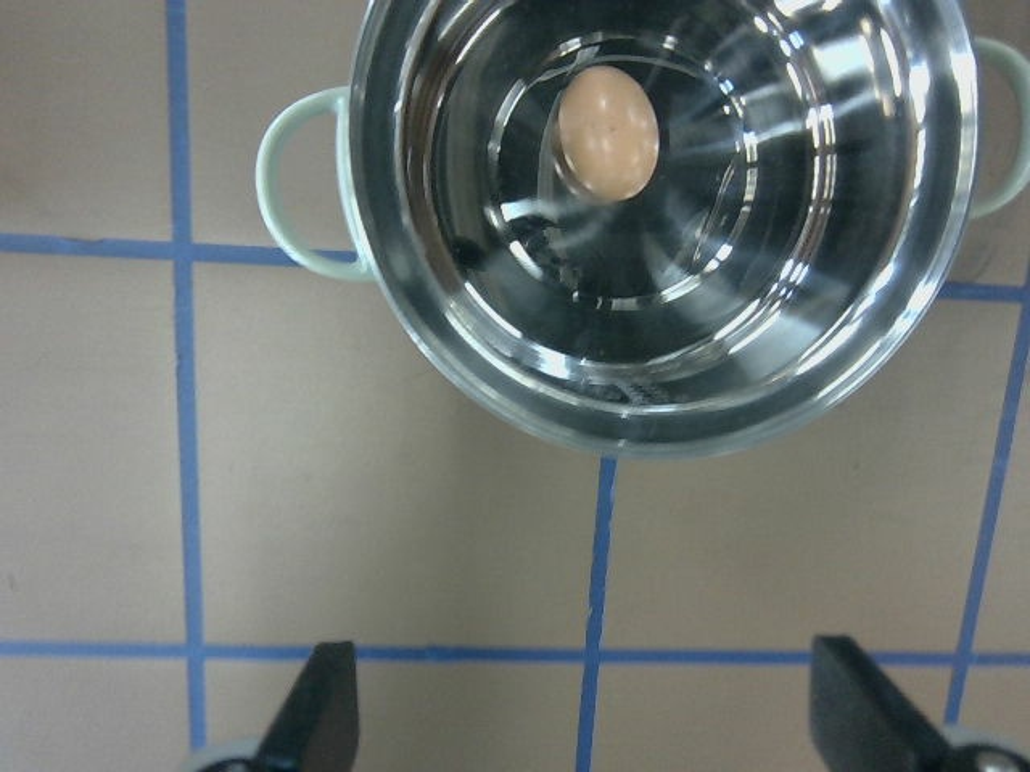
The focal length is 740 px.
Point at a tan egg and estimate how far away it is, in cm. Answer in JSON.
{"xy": [605, 113], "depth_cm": 32.0}
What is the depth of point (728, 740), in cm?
47.3
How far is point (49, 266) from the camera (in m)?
0.391
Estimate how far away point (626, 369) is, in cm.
36.1
